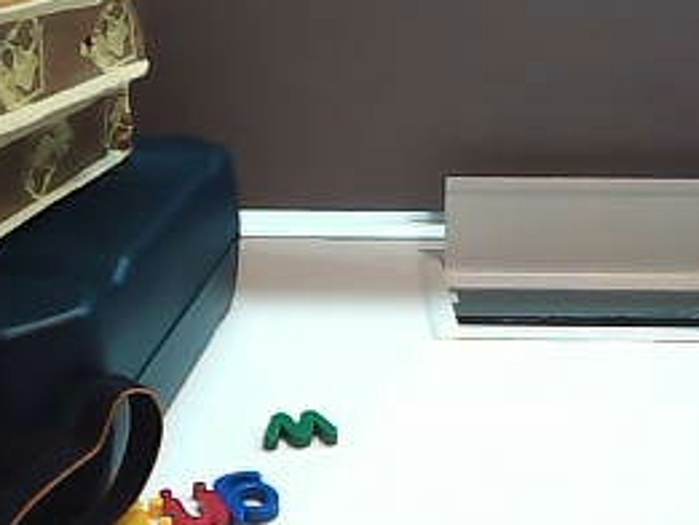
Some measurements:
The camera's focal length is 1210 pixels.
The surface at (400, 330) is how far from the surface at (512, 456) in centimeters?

13.7

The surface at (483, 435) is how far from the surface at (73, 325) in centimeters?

19.7

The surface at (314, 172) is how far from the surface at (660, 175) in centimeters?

21.2

